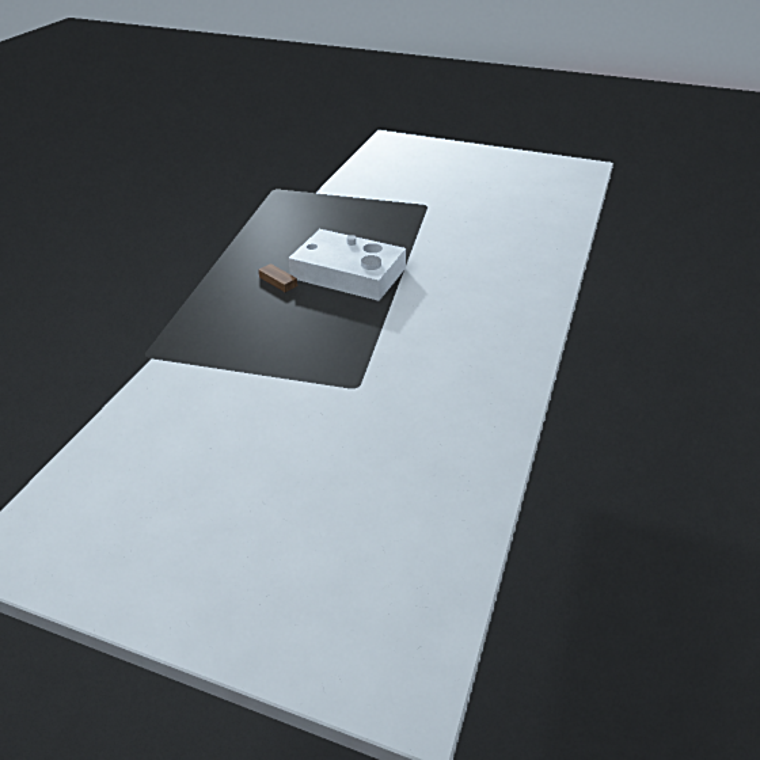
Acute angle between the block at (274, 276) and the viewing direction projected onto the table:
47 degrees
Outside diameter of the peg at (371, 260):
0.032m
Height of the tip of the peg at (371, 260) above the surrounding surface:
0.008m
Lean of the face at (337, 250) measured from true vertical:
90 degrees
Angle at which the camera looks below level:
40 degrees
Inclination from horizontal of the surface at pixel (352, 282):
90 degrees
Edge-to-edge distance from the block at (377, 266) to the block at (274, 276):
0.008m
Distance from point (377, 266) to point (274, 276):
0.167m
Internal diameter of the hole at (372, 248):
0.032m
